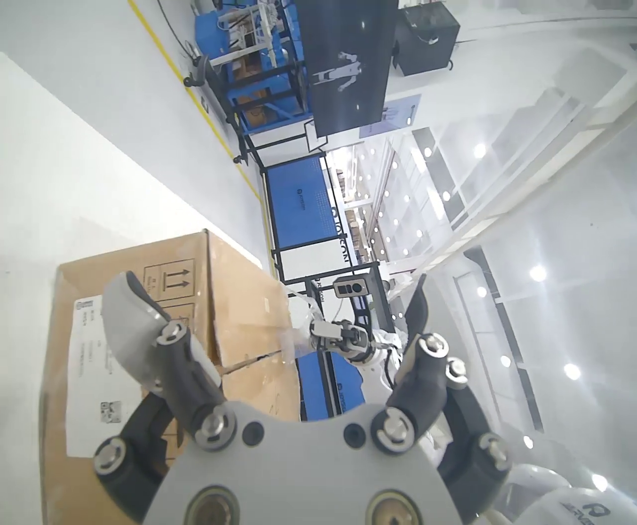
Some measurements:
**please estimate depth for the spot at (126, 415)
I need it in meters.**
0.18m

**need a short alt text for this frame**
Wrist camera view of a grey and black gripper by a labelled brown carton in a bright indoor hall.

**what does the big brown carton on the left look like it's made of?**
It looks like cardboard.

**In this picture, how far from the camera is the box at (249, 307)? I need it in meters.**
0.27m

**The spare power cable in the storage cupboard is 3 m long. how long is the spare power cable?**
3 m

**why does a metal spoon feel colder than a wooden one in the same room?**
Metal conducts heat away from your hand faster than wood does.

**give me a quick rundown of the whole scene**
A grey and black gripper is at the bottom of the frame, next to a brown carton with a white label. Behind it are blue panels in black frames, some robotic-looking hardware and a yellow line on the floor. The hall is bright, with lots of ceiling lights, and the view is tilted sideways.

